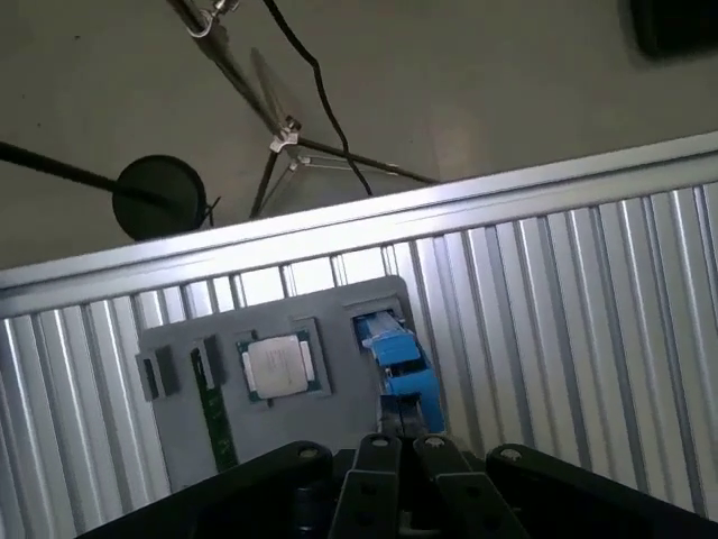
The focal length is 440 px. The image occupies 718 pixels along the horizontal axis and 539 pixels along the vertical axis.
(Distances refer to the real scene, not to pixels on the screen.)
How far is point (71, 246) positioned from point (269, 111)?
2.733ft

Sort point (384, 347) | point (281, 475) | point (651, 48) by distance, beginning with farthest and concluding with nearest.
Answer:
point (651, 48), point (384, 347), point (281, 475)

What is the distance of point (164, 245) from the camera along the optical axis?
0.335m

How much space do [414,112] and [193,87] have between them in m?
0.587

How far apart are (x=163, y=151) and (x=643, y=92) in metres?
1.282

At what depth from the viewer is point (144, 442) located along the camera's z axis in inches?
13.37

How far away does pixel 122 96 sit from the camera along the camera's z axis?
1153mm

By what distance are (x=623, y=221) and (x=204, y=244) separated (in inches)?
12.63

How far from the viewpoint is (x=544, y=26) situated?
115.0 centimetres

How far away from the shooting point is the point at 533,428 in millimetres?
336

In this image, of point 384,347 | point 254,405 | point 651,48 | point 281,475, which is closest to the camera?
point 281,475

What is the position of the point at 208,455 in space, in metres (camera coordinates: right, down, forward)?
(-0.116, 0.139, 0.332)

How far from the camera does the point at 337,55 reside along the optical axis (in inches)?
45.19

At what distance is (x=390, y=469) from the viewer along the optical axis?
0.091 meters

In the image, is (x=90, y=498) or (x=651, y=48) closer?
(x=90, y=498)

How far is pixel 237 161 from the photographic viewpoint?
1158mm

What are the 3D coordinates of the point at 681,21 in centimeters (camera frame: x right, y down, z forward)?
(80.3, -62.7, 109.3)

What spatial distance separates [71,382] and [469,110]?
3.574 ft

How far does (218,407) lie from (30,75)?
128.9 cm

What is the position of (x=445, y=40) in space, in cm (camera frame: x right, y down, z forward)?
(22.3, -60.8, 114.9)

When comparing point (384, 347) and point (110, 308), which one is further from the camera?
point (110, 308)

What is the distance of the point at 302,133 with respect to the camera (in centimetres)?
115.3

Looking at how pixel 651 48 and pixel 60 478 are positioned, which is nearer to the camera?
pixel 60 478
